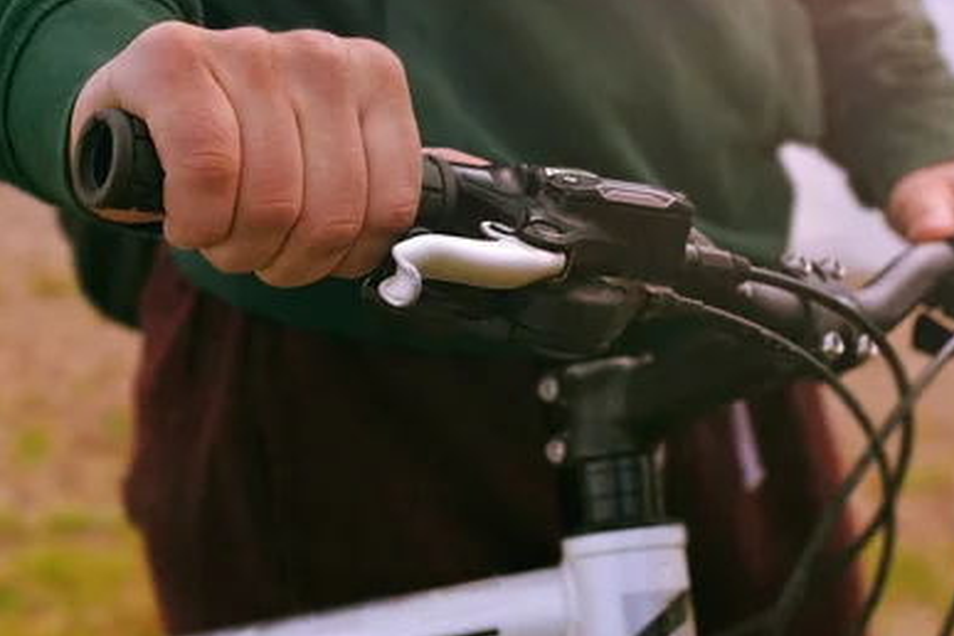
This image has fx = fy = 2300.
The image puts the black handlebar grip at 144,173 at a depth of 70 centimeters.
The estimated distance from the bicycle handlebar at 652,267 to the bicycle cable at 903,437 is 30 centimeters.
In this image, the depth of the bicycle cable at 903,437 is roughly 106 centimeters.
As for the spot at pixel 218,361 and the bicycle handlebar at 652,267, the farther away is the spot at pixel 218,361.
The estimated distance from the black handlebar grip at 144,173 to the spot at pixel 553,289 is 15 centimeters.
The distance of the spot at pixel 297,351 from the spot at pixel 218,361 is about 5 centimeters.
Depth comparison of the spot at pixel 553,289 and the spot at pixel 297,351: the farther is the spot at pixel 297,351.
